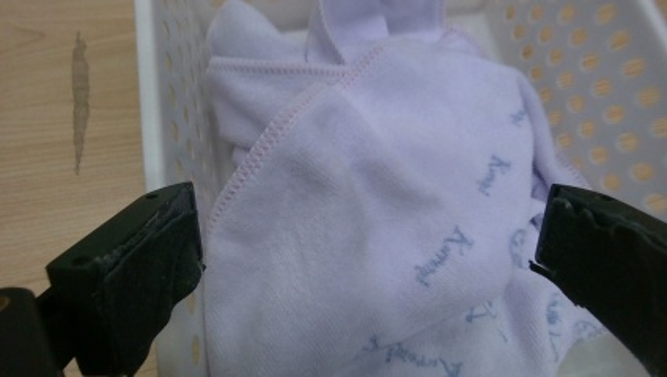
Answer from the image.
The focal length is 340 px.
camera-nearest of the lilac towel at column 370, row 228 and the surface at column 625, row 66 = lilac towel at column 370, row 228
